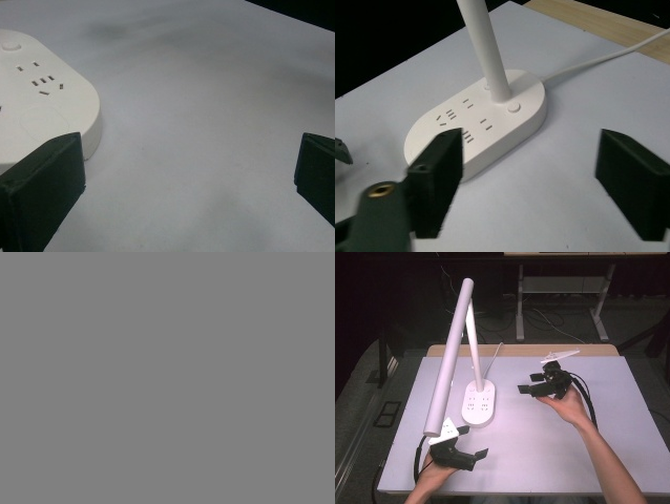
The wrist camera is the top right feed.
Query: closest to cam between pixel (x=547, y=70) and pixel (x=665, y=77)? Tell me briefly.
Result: Between pixel (x=547, y=70) and pixel (x=665, y=77), the one closer to the camera is pixel (x=665, y=77).
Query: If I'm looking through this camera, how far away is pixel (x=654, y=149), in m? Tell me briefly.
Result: In camera coordinates, pixel (x=654, y=149) has a depth of 0.23 m.
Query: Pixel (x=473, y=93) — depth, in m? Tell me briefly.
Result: The range from the camera to pixel (x=473, y=93) is 0.29 m.
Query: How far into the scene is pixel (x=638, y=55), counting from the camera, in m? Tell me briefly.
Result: The distance between the lens and pixel (x=638, y=55) is 0.31 m.
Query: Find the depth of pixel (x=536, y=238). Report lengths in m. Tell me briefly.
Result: From the lens, pixel (x=536, y=238) is about 0.20 m away.
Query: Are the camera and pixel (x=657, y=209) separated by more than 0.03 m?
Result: Yes
